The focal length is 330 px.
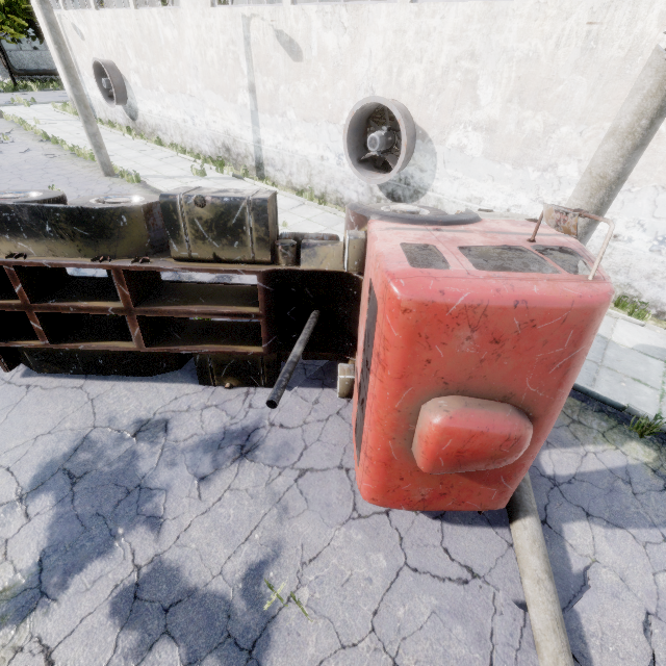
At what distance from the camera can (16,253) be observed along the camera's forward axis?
4.57 m

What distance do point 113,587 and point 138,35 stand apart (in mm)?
21182

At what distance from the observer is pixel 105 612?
3498 millimetres

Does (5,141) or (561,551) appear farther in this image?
(5,141)

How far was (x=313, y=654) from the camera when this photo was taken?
3316 millimetres

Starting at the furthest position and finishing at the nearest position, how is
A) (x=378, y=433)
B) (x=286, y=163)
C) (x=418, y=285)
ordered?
(x=286, y=163) → (x=378, y=433) → (x=418, y=285)

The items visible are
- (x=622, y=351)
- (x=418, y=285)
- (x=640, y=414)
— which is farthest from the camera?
(x=622, y=351)

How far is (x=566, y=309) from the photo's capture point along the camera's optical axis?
2482mm

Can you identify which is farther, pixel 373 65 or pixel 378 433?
pixel 373 65

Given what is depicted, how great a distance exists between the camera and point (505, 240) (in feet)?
11.2

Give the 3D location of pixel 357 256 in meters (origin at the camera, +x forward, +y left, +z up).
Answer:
(4.11, -0.30, 0.94)

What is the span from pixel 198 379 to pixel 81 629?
3.23 metres

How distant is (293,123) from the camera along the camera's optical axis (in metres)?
11.9

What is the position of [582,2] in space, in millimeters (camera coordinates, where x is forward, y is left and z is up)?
(6258, -4684, 6209)

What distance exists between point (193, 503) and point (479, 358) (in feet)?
13.1

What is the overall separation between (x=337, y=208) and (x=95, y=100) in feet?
68.3

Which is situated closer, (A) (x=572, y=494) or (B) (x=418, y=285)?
(B) (x=418, y=285)

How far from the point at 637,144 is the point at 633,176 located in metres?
4.92

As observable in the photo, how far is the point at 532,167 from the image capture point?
798cm

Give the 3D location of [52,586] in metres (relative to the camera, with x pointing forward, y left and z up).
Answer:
(3.64, 3.07, -2.77)

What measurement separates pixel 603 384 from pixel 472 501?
14.2 ft

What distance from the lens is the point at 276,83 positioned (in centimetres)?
1162

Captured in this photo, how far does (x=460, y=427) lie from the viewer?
2.75 m
